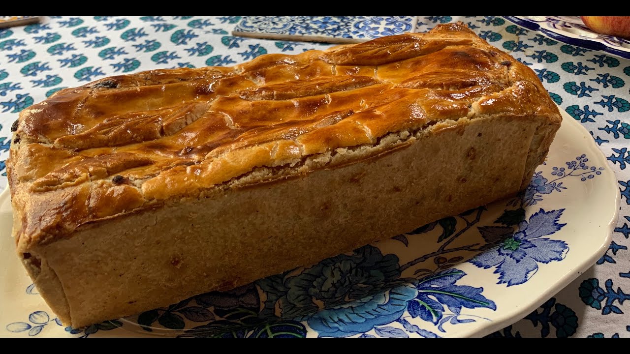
**Question:** Could you tell me how long the loaf-shaped pie is in the real world? Reply in plain English.
**Answer:** About 28.0 centimetres, I think.

**Question:** Is the loaf-shaped pie's width under 6.7 centimetres? Answer yes or no.
**Answer:** No.

